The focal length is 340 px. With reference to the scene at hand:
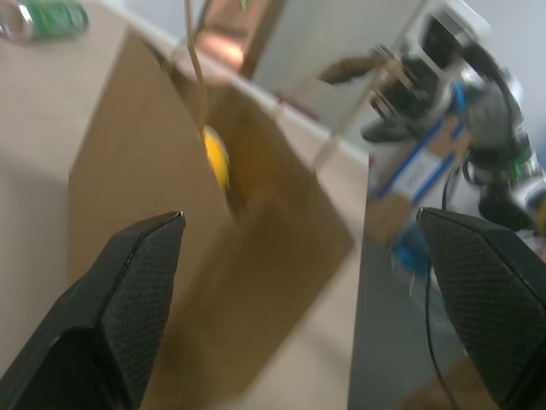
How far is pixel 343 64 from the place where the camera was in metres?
0.346

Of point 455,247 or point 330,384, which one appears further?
point 330,384

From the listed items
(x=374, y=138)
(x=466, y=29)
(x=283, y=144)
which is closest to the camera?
(x=283, y=144)

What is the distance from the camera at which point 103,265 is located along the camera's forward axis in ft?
0.217

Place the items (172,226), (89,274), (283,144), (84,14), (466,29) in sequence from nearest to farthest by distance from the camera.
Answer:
(89,274) < (172,226) < (283,144) < (466,29) < (84,14)

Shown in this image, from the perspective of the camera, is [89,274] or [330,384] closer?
[89,274]

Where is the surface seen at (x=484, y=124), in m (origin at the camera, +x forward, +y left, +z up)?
(0.355, -0.226, 0.085)

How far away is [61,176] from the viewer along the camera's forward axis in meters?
0.308

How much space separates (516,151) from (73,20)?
648 millimetres

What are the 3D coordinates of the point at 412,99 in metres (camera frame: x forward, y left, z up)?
(0.337, -0.141, 0.106)

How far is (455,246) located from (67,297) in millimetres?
86

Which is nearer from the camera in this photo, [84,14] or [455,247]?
[455,247]

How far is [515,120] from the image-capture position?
33.8 centimetres

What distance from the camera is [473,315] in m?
0.074

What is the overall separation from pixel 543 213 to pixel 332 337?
0.948 ft

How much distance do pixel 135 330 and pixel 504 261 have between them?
0.074m

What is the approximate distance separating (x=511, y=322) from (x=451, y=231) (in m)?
0.027

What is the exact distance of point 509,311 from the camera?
0.063 m

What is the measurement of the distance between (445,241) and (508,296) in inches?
0.99

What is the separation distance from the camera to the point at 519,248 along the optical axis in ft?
0.226

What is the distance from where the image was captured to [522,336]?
61 mm

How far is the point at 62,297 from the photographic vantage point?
6.1 centimetres

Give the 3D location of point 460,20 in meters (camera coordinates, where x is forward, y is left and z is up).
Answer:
(0.289, -0.163, 0.160)
